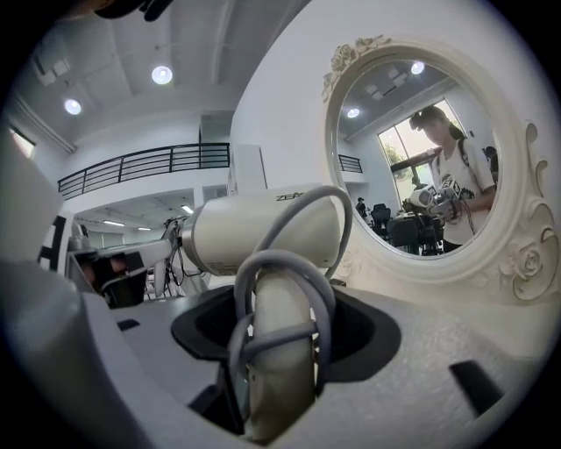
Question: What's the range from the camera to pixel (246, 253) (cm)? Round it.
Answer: I'd say 10 centimeters.

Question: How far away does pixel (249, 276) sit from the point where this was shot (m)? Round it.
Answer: Somewhere near 0.09 meters.

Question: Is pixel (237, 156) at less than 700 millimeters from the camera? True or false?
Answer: False

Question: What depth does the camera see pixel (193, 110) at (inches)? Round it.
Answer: About 113 inches.

